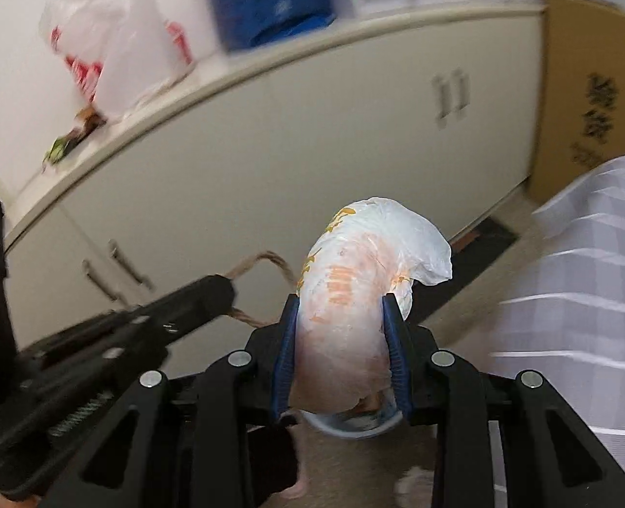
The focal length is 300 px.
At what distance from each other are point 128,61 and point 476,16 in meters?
0.734

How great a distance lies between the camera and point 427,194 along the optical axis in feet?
2.374

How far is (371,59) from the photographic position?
0.437 metres

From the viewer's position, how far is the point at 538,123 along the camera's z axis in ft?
2.592

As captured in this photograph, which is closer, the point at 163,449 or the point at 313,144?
the point at 163,449

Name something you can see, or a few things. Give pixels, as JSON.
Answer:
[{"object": "twine", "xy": [265, 256]}]

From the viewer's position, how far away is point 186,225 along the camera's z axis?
483 mm

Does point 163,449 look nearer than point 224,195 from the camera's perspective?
Yes

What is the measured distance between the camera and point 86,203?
36.8cm

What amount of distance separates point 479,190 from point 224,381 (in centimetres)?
97.7

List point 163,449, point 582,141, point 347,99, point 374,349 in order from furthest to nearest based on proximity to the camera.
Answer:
point 582,141, point 347,99, point 374,349, point 163,449

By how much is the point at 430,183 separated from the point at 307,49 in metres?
0.466

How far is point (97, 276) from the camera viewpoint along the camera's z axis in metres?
0.447

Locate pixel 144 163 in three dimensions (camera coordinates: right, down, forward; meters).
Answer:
(-0.254, -0.128, 0.384)

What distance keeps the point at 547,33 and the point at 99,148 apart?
1.150 m

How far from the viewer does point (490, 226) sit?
98.4 centimetres

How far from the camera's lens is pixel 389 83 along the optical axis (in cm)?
48.2

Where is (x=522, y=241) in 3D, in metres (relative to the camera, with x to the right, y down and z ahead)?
(0.757, -0.032, 0.895)
